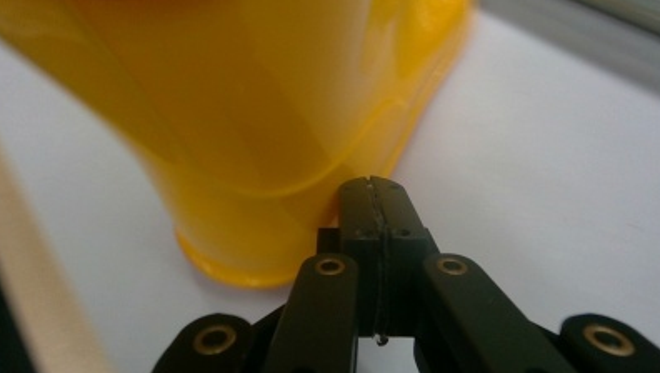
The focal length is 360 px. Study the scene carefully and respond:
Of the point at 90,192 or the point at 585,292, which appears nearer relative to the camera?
the point at 585,292

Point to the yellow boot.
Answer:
(260,112)

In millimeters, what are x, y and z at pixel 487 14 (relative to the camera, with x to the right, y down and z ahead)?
(89, -97, 201)

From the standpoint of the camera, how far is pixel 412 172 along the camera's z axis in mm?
148

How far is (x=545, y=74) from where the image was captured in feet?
0.568

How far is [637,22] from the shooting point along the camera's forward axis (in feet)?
0.599

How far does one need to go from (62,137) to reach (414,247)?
0.176 metres

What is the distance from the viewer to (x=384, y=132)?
5.41 inches

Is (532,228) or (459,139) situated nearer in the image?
(532,228)

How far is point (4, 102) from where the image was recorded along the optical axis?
0.187m

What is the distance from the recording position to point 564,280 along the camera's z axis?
12.1cm

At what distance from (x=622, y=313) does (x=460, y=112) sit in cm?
9.6

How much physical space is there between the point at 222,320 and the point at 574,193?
0.456 ft

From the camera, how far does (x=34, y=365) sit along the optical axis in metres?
0.119

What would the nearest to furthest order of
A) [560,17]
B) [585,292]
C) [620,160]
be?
[585,292] → [620,160] → [560,17]

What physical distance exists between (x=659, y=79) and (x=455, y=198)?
4.85 inches

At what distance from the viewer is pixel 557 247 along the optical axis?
127 millimetres

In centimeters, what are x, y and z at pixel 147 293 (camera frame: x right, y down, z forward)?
(-6.4, 3.8, 12.9)
